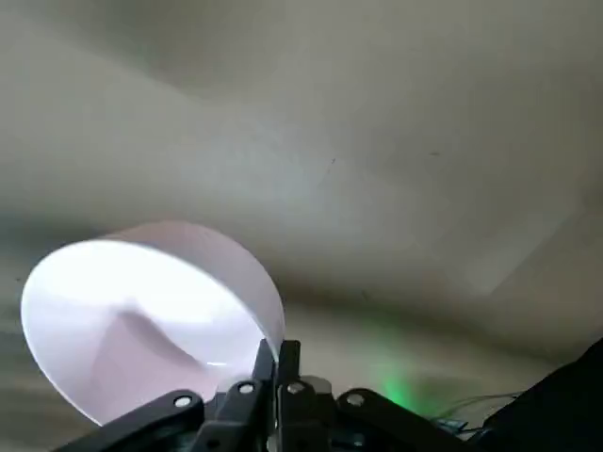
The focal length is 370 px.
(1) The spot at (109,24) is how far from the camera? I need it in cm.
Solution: 25.9
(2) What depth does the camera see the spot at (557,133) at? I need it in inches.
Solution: 14.6
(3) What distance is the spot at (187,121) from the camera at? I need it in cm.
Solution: 30.9
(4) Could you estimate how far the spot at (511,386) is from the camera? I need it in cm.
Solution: 69.9
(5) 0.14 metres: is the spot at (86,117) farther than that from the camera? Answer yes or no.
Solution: Yes
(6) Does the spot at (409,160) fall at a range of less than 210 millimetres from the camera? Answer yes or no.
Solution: No
